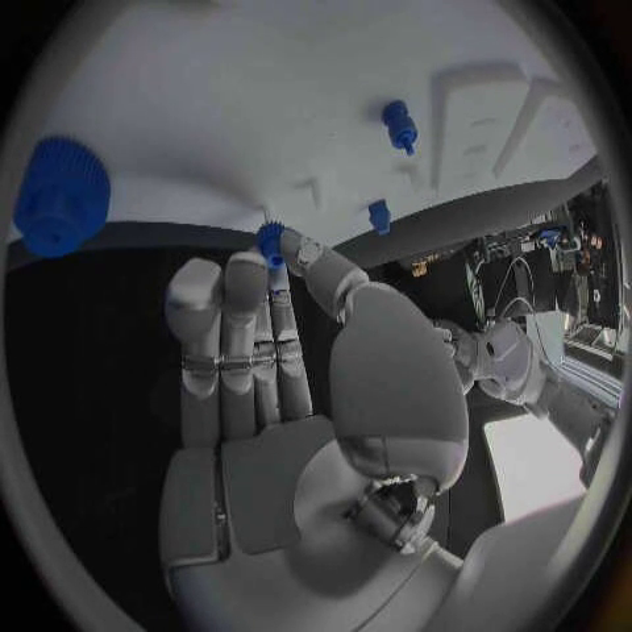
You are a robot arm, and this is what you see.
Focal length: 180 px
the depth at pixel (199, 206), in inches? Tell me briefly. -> Measured from the camera, pixel (199, 206) is 3.9 inches away.
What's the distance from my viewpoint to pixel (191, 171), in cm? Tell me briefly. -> The camera sees pixel (191, 171) at a depth of 7.0 centimeters.
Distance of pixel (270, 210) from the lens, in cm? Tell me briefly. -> The range from the camera to pixel (270, 210) is 13.4 centimeters.
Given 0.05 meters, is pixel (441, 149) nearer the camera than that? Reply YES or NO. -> NO
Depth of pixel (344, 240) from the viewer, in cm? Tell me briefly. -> Pixel (344, 240) sits 26.1 centimeters from the camera.
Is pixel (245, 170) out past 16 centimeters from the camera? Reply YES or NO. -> NO
